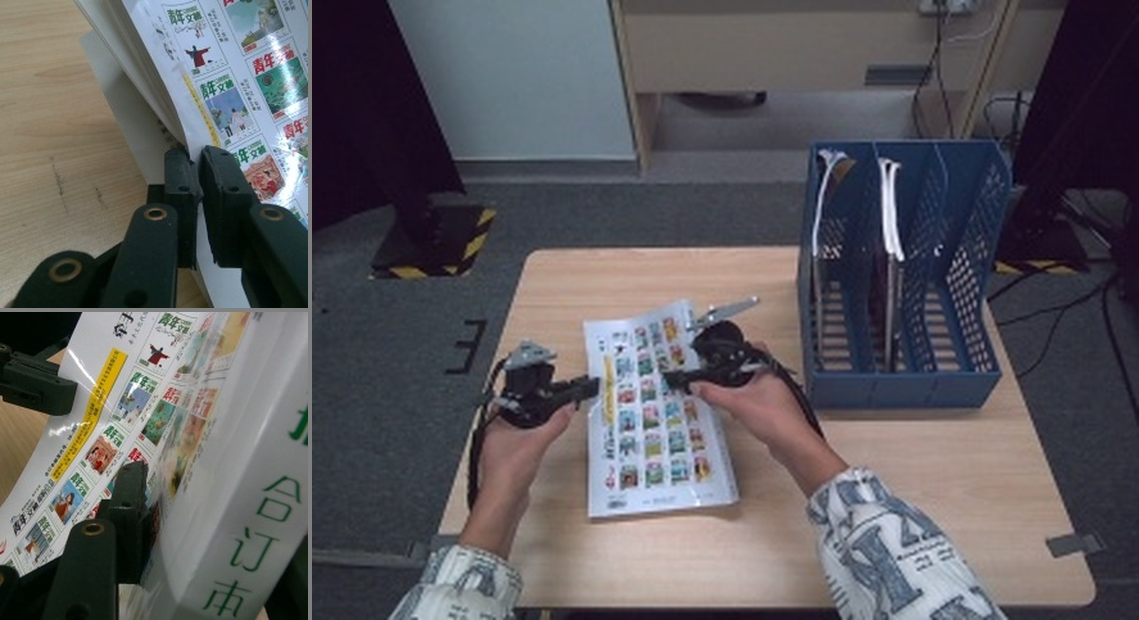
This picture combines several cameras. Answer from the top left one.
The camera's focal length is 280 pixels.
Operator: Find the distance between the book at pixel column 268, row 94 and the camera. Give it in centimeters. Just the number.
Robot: 13.5
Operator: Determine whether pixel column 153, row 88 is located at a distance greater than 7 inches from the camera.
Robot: No
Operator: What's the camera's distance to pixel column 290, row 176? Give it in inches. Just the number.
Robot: 5.0
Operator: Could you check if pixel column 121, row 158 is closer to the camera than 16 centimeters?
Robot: No
